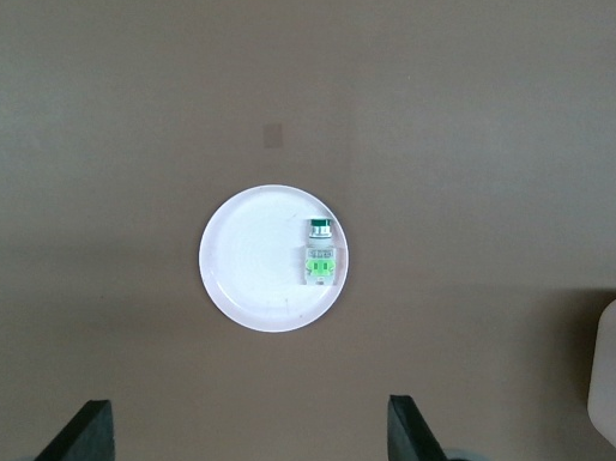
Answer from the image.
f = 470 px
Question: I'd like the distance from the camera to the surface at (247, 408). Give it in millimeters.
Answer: 608 millimeters

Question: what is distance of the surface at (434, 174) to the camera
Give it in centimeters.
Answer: 58.9 centimeters

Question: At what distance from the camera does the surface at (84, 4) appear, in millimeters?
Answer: 542 millimeters

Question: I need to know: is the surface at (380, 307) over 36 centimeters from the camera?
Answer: yes

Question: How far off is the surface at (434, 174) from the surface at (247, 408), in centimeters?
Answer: 38.8 centimeters

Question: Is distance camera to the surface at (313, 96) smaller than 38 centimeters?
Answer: no

